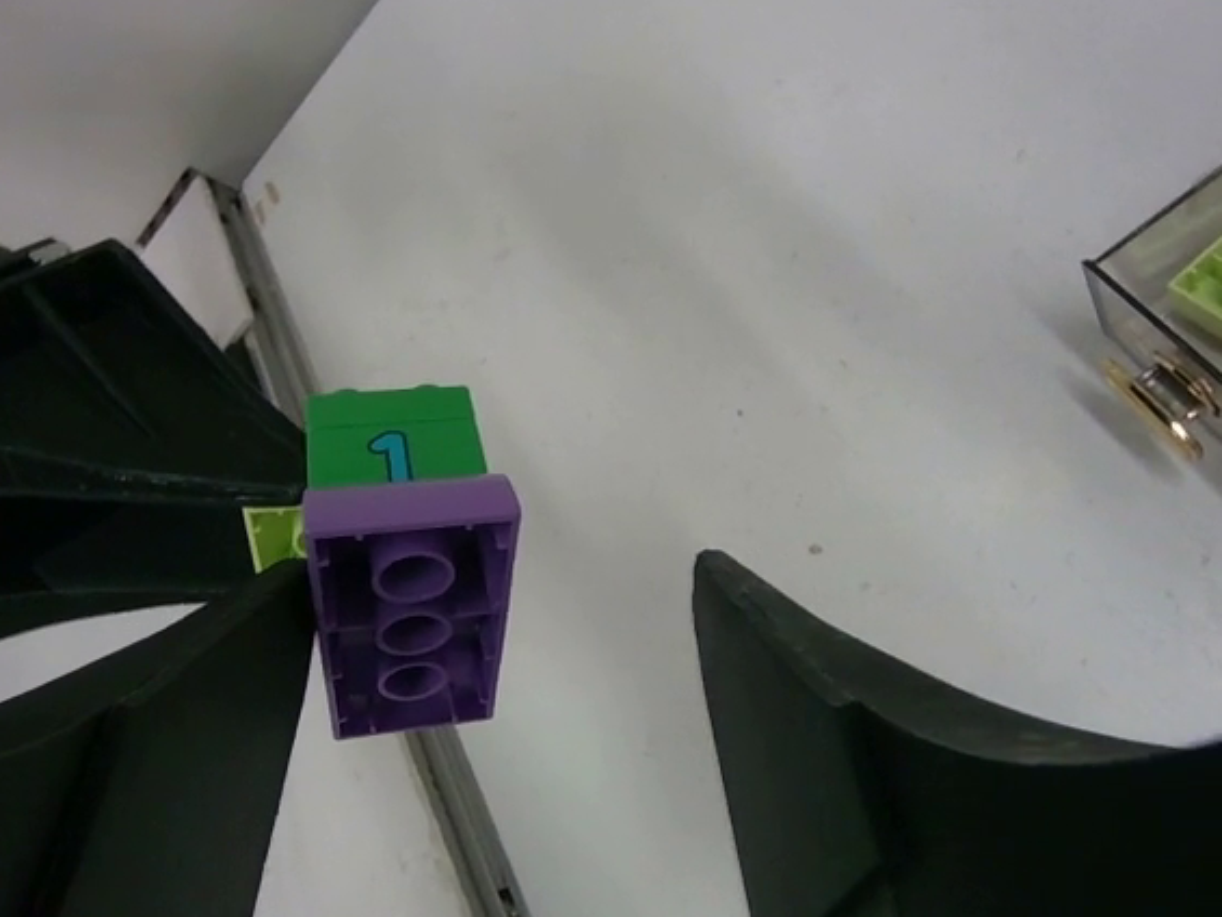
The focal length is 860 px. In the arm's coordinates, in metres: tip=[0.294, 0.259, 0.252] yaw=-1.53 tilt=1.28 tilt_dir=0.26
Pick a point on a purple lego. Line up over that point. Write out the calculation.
Purple lego: pixel (412, 559)
Where the gripper would land: (504, 572)
Gap right in the image ≈ -0.004 m
Gap up in the image ≈ -0.001 m
Image right, in the arm's axes = (cos(yaw), sin(yaw)) = (cos(-1.53), sin(-1.53)) = (0.041, -0.999)
Image up, in the arm's axes = (-sin(yaw), cos(yaw)) = (0.999, 0.041)
Move = gap right × image right + gap up × image up = -0.004 × (0.041, -0.999) + (-0.001) × (0.999, 0.041) = (-0.001, 0.004) m
New position = tip + move = (0.294, 0.259) + (-0.001, 0.004) = (0.293, 0.263) m
Distance to move = √((-0.001)² + 0.004²) = 0.004 m
Already lined up (within 0.02 m)? 0.004 < 0.02, so yes
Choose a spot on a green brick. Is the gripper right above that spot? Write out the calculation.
Green brick: pixel (427, 424)
Where the gripper would land: (504, 572)
Gap right in the image ≈ -0.008 m
Gap up in the image ≈ 0.025 m
Image right, in the arm's axes = (cos(yaw), sin(yaw)) = (cos(-1.53), sin(-1.53)) = (0.041, -0.999)
Image up, in the arm's axes = (-sin(yaw), cos(yaw)) = (0.999, 0.041)
Move = gap right × image right + gap up × image up = -0.008 × (0.041, -0.999) + 0.025 × (0.999, 0.041) = (0.025, 0.009) m
New position = tip + move = (0.294, 0.259) + (0.025, 0.009) = (0.319, 0.268) m
Distance to move = √(0.025² + 0.009²) = 0.027 m
Lined up (within 0.02 m)? 0.027 ≥ 0.02, so no
